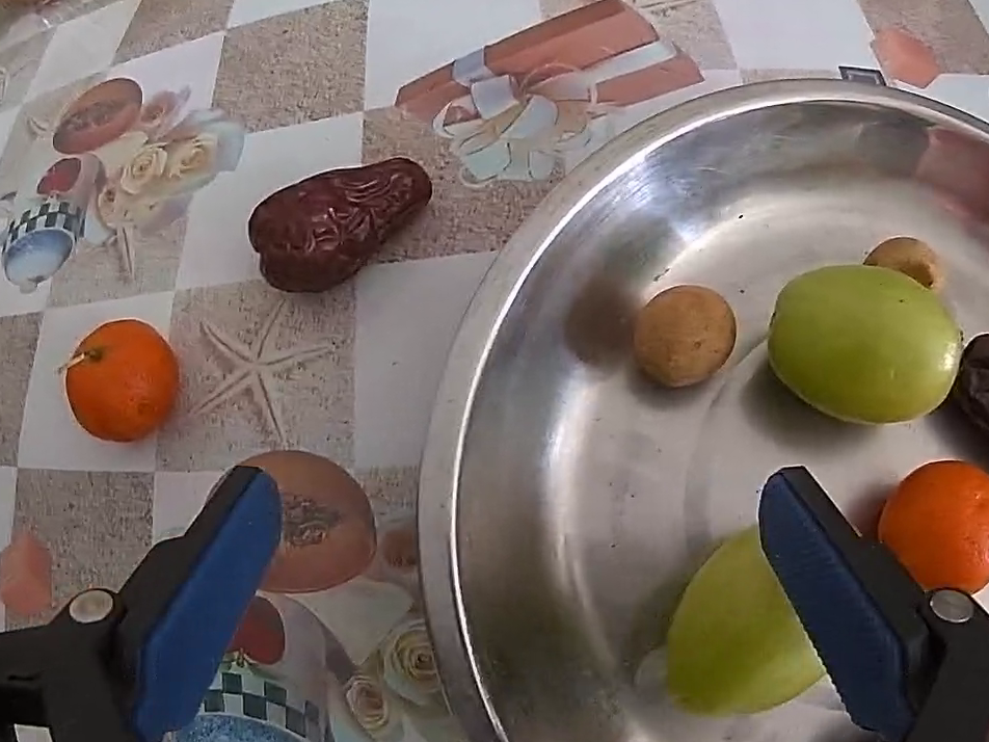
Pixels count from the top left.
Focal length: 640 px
Operator: If a tracker's offset is estimated x minus true x (rightward positive), and it put the estimate on the loose tangerine @ 122,380 when the truth was the date, is the offset negative or positive? Answer in JSON.
Robot: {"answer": "negative"}
Operator: Which way does the loose tangerine @ 122,380 slide in the picture if it's pulled toward the date, left or right? Answer in JSON.
Robot: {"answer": "right"}
Operator: If the photo is cropped starting at the lower edge, would the date be removed before the loose tangerine @ 122,380? Answer in JSON.
Robot: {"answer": "no"}
Operator: A graduated filter darkens the photo progressively toward its bottom edge. Which of the date or the loose tangerine @ 122,380 gets darkened more? Answer in JSON.
Robot: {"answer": "the loose tangerine"}
